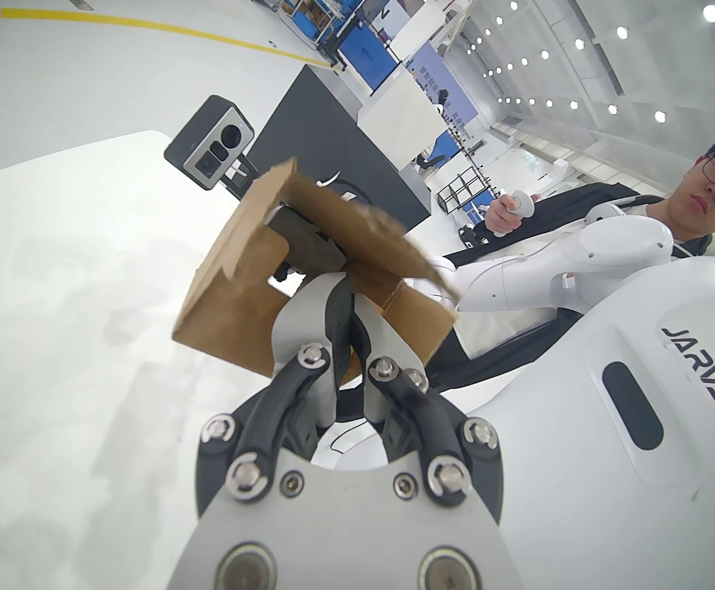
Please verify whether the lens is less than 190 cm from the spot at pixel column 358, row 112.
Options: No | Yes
Yes
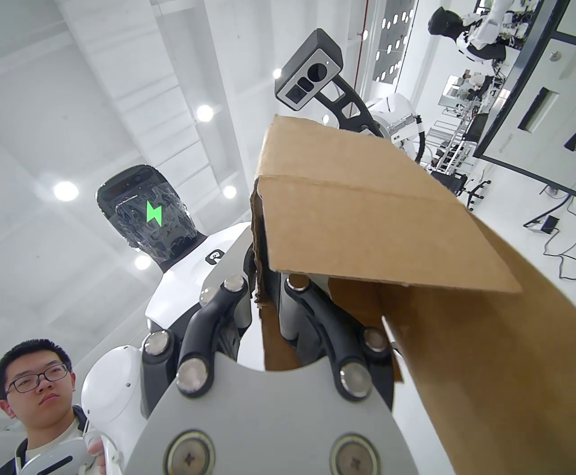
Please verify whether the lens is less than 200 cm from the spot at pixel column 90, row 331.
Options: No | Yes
No
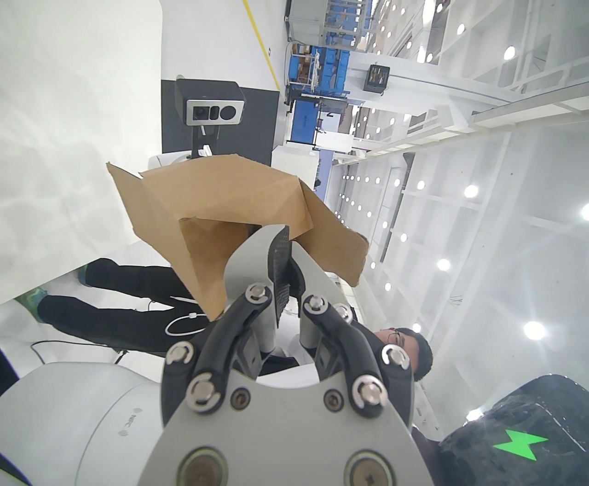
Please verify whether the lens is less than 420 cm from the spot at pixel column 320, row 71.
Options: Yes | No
No
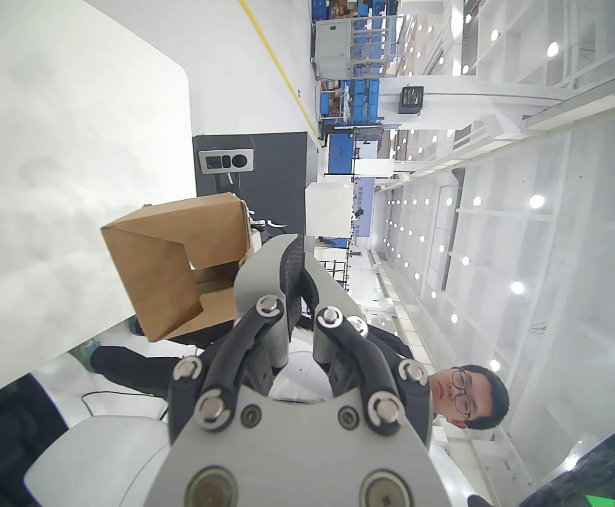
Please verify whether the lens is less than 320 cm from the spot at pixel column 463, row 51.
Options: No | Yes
No
